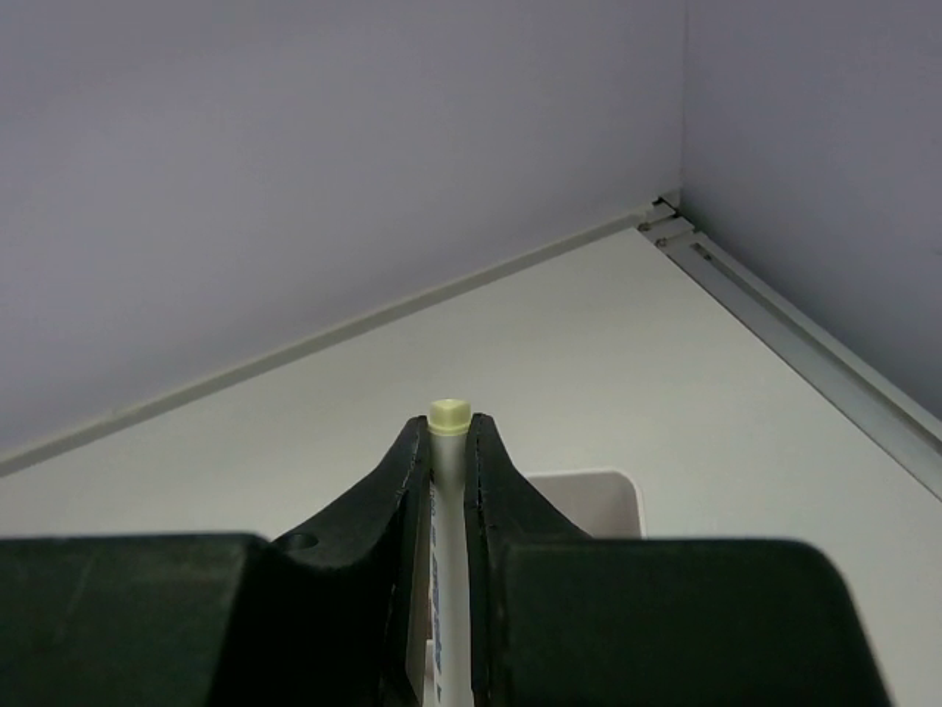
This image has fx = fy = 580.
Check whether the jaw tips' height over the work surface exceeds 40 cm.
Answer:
No.
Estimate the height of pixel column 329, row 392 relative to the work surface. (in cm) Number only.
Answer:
0.0
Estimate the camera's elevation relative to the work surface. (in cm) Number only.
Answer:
29.8
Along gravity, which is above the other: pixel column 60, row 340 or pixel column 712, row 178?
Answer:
pixel column 60, row 340
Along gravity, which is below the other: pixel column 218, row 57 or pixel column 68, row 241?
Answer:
pixel column 68, row 241
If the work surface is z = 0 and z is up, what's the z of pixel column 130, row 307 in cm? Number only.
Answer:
7.7
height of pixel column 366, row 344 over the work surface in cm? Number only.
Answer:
0.0
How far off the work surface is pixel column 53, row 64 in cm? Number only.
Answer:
24.4
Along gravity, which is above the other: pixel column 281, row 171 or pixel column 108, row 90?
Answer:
pixel column 108, row 90
